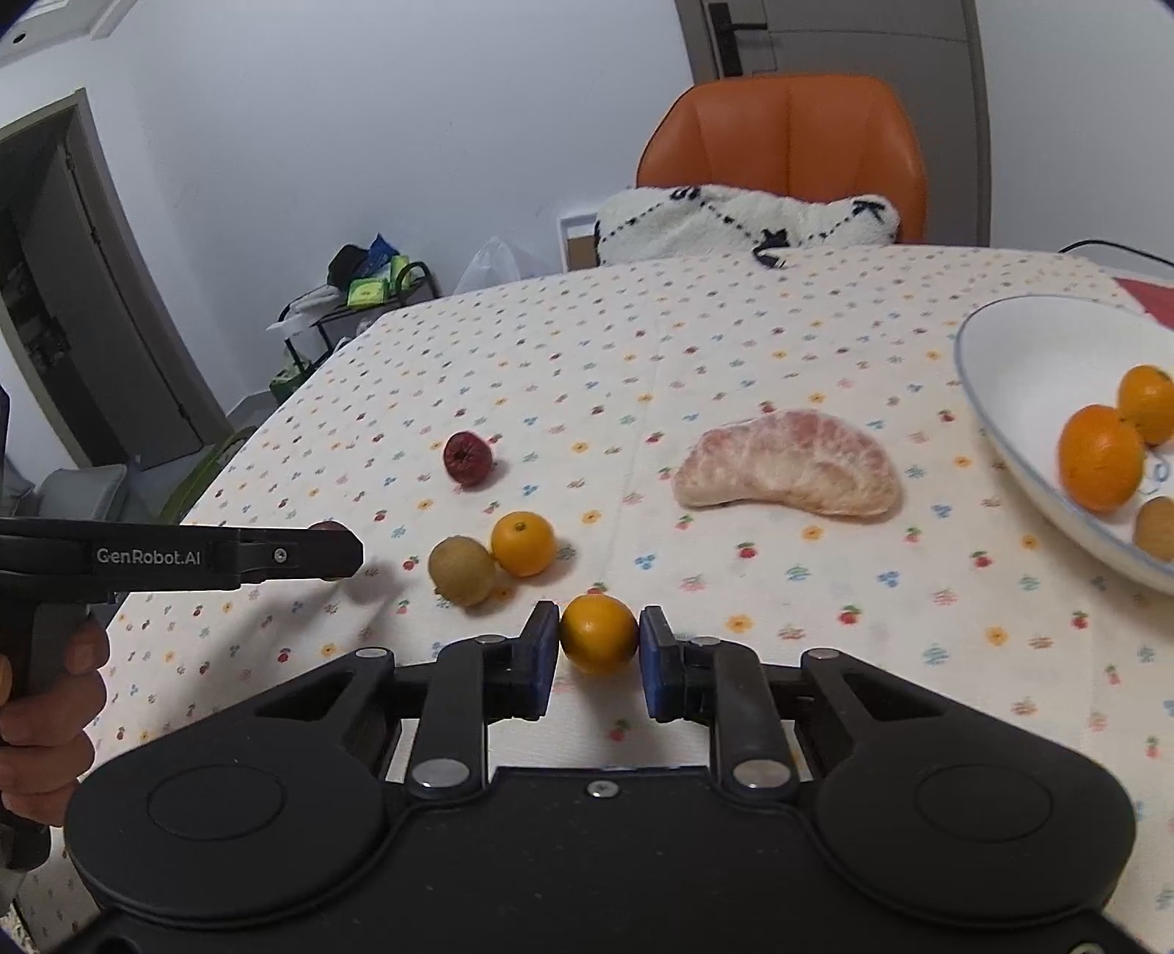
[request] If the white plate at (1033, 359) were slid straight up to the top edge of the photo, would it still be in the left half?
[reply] no
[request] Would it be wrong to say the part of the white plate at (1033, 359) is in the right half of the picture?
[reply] no
